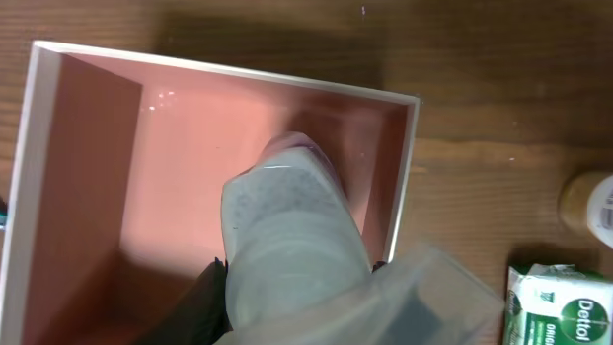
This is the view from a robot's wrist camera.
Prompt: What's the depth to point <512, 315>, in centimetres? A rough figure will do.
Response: That's 21 cm.

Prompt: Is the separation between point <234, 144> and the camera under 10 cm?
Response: nope

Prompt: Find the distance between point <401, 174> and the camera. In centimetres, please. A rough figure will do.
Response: Roughly 14 cm from the viewpoint.

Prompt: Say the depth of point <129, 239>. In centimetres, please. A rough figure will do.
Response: It's about 25 cm away.

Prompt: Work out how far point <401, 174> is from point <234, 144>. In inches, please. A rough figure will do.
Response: 5 in or so.

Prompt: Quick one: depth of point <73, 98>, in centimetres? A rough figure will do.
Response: It's 18 cm away.

